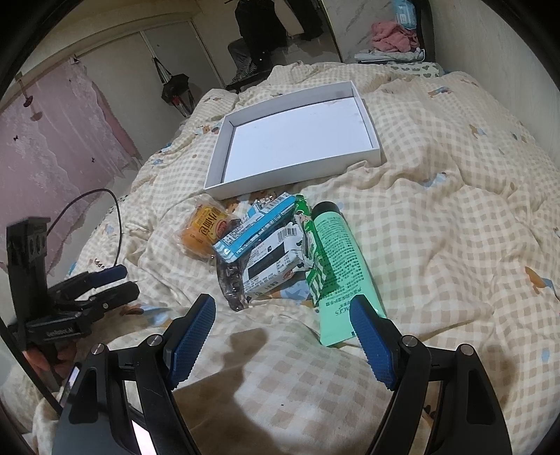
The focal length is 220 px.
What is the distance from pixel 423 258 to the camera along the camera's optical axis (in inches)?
5.70

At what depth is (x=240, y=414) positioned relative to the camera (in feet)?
0.242

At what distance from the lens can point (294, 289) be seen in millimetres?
193

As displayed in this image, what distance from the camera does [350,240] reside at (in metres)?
0.184

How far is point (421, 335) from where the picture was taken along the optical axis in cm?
11.4

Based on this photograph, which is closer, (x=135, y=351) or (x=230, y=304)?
(x=135, y=351)

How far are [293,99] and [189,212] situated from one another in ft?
0.931

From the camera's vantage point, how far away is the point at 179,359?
0.065 m

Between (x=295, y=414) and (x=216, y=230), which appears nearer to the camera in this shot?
(x=295, y=414)

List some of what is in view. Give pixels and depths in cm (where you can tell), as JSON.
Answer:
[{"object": "green printed packet", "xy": [309, 241]}, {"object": "black cap", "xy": [325, 208], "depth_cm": 21.8}]

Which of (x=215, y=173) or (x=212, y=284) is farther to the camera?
(x=215, y=173)

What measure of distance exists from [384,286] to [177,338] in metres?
0.153

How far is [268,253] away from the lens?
19.9 centimetres

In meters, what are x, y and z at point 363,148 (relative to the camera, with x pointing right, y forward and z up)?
(0.115, 0.263, 0.119)

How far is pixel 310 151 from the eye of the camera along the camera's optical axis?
0.976 ft

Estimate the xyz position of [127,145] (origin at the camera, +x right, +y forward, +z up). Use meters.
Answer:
(-0.931, 1.000, 0.558)

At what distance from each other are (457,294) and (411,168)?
6.13 inches

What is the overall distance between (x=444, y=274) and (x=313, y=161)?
0.195 meters
